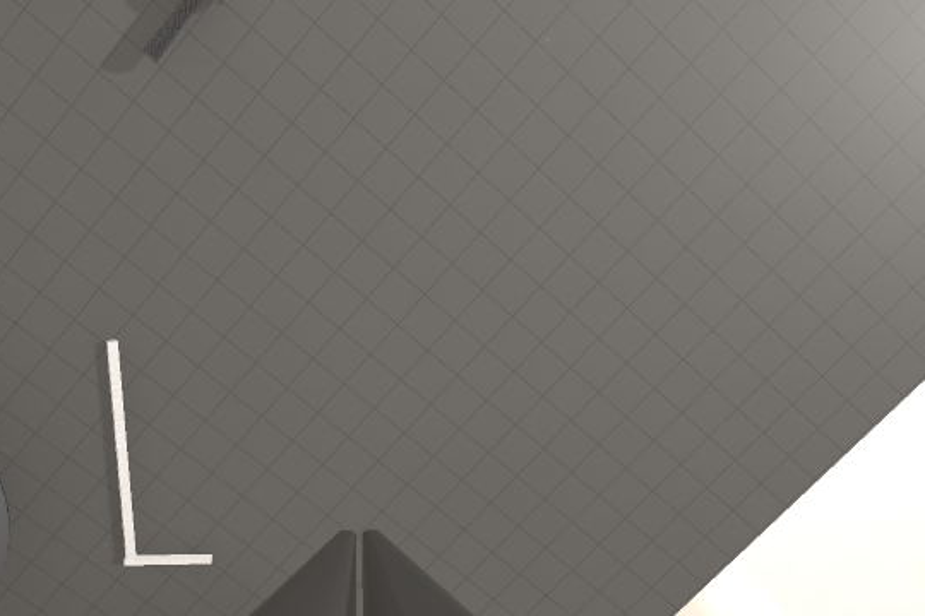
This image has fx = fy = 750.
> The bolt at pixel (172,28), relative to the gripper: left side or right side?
left
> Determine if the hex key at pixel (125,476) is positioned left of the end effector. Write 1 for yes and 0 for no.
1
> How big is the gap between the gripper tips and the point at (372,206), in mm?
about 104 millimetres
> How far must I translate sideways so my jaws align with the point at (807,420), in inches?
right: 5.2 inches
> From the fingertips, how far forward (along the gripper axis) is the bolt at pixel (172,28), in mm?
about 82 millimetres
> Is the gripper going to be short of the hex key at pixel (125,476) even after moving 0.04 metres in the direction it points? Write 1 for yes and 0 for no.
1
